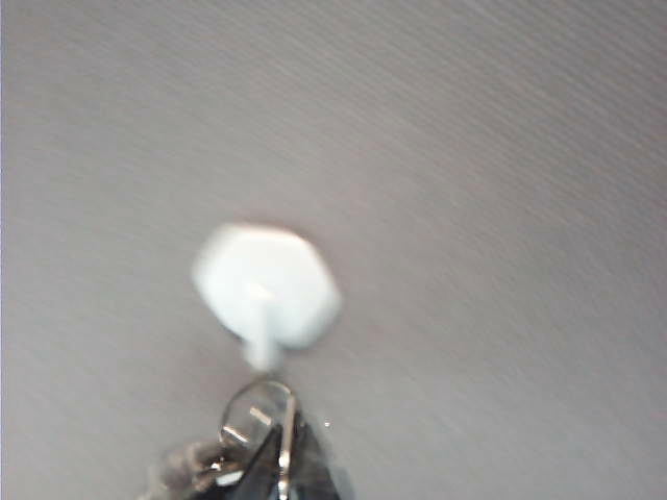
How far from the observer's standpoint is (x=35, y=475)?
165 millimetres

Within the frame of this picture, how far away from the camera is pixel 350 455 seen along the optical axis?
0.120 metres

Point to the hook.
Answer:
(268, 286)

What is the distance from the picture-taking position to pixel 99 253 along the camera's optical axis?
0.111 metres

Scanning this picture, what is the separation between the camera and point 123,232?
10.8 centimetres

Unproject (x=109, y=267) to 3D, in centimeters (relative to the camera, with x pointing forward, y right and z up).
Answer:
(11.2, -5.4, -0.4)

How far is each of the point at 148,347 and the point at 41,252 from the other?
0.115 feet

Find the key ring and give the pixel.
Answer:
(258, 411)

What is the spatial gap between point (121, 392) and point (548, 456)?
11.3 cm

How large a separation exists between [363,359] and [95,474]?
0.104 meters

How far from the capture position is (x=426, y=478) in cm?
12.8

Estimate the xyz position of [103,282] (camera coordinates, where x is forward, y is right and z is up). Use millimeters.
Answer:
(114, -57, -8)

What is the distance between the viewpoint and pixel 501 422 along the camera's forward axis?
0.121 metres

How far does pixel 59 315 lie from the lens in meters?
0.123

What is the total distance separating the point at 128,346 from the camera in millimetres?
120

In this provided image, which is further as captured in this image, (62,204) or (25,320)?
(25,320)

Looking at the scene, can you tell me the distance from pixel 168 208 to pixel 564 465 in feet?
0.380

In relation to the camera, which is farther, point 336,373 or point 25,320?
point 25,320
